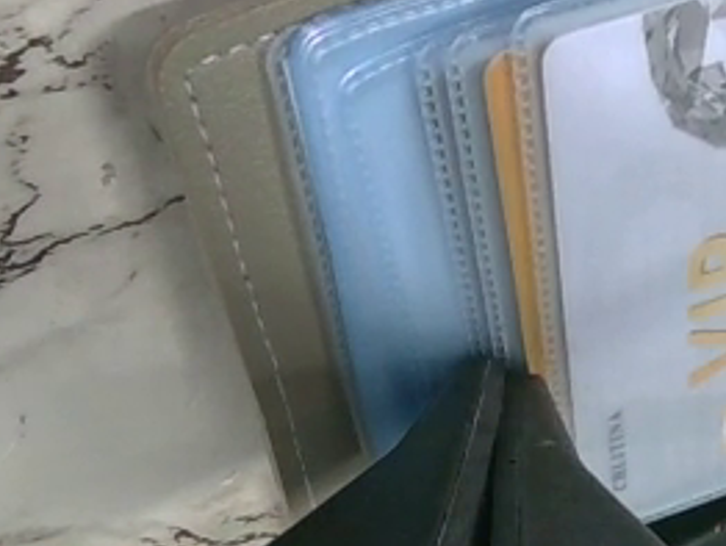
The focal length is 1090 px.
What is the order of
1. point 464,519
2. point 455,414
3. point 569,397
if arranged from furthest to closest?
point 569,397
point 455,414
point 464,519

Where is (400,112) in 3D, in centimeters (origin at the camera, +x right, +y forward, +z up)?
(0.4, 11.7, 1.7)

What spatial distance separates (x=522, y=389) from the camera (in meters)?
0.131

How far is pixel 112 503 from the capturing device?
14.8 cm

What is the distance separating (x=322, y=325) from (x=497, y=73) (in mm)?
37

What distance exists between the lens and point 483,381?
0.134 m

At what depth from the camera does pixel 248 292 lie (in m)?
0.127

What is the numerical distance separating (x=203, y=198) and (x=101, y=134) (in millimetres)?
12

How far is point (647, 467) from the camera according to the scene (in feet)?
0.532

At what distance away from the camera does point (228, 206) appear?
120mm

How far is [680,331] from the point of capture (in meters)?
0.147

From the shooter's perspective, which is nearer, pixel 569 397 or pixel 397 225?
pixel 397 225

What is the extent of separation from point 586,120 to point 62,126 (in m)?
0.056

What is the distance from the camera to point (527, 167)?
0.404ft

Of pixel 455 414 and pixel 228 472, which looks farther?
pixel 228 472

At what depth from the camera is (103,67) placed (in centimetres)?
11.6

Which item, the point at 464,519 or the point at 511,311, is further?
the point at 511,311

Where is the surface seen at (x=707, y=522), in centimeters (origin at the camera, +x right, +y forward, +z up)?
(6.7, 20.3, -4.9)

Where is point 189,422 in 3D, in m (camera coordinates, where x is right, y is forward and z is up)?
(-0.022, 0.145, -0.019)

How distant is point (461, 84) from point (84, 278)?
1.89 inches

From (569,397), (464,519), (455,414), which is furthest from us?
(569,397)

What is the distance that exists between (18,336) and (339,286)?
3.7cm
